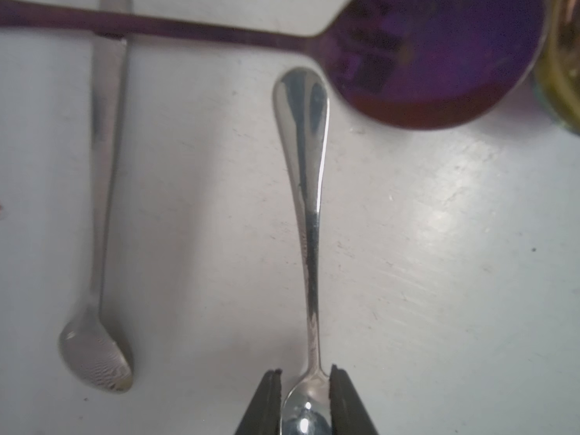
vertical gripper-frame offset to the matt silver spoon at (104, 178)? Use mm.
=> up: 57 mm
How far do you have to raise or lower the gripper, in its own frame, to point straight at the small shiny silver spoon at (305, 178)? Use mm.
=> up: 60 mm
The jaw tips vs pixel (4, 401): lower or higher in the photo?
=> higher
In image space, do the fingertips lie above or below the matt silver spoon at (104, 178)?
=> below
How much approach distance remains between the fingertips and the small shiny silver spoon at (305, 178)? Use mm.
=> 33 mm
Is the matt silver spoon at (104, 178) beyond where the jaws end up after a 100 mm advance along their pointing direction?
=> no
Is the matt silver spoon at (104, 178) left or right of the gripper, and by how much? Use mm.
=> left: 76 mm
